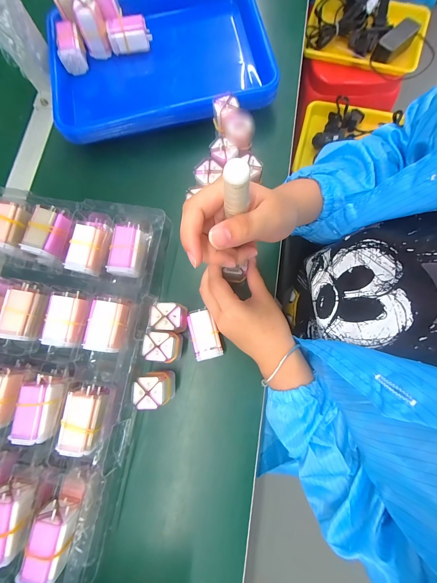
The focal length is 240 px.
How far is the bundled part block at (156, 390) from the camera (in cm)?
29.0
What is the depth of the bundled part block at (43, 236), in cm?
30.2
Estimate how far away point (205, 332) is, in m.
0.297
